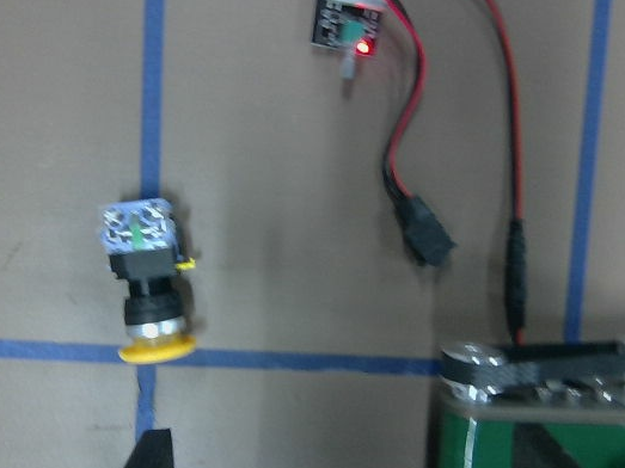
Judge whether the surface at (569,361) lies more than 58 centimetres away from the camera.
no
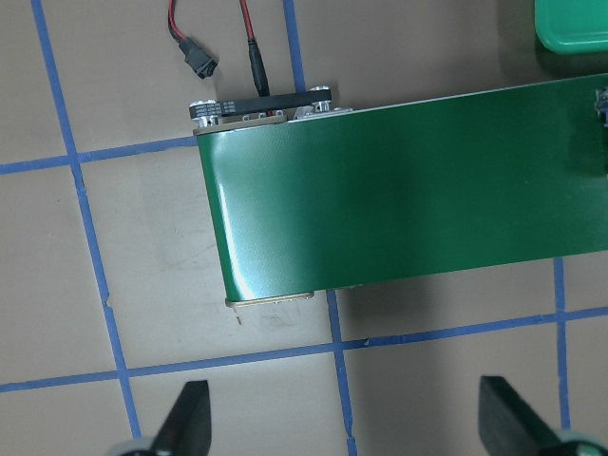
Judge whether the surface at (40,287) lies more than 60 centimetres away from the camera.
no
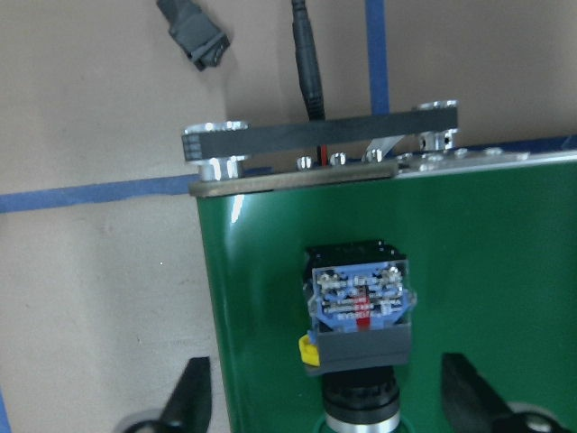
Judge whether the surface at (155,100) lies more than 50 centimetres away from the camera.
no
